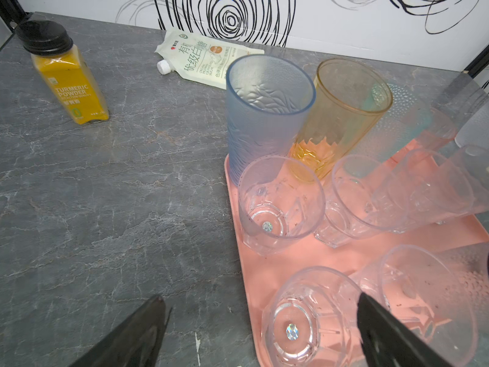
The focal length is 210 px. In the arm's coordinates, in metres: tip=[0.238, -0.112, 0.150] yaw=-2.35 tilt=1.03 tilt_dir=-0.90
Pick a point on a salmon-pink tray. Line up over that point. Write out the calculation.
Salmon-pink tray: at (266, 272)
Spot straight below the gripper: (232, 314)
Gap right in the image ≈ 0.038 m
Gap up in the image ≈ 0.040 m
Image right, in the arm's axes = (cos(yaw), sin(yaw)) = (cos(-2.35), sin(-2.35)) = (-0.703, -0.711)
Image up, in the arm's axes = (-sin(yaw), cos(yaw)) = (0.711, -0.703)
Move = gap right × image right + gap up × image up = 0.038 × (-0.703, -0.711) + 0.040 × (0.711, -0.703) = (0.002, -0.055) m
Target = tip + move = (0.238, -0.112) + (0.002, -0.055) = (0.240, -0.167) m
Distance to move = √(0.002² + (-0.055)²) = 0.055 m
Lined up to begin with (within 0.02 m)? 0.055 ≥ 0.02, so no
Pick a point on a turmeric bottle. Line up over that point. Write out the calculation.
Turmeric bottle: at (56, 57)
Spot straight below the gripper: (232, 314)
Gap right in the image ≈ -0.217 m
Gap up in the image ≈ 0.230 m
Image right, in the arm's axes = (cos(yaw), sin(yaw)) = (cos(-2.35), sin(-2.35)) = (-0.703, -0.711)
Image up, in the arm's axes = (-sin(yaw), cos(yaw)) = (0.711, -0.703)
Move = gap right × image right + gap up × image up = -0.217 × (-0.703, -0.711) + 0.230 × (0.711, -0.703) = (0.316, -0.007) m
Target = tip + move = (0.238, -0.112) + (0.316, -0.007) = (0.554, -0.119) m
Distance to move = √(0.316² + (-0.007)²) = 0.316 m
Lined up to begin with (within 0.02 m)? 0.316 ≥ 0.02, so no
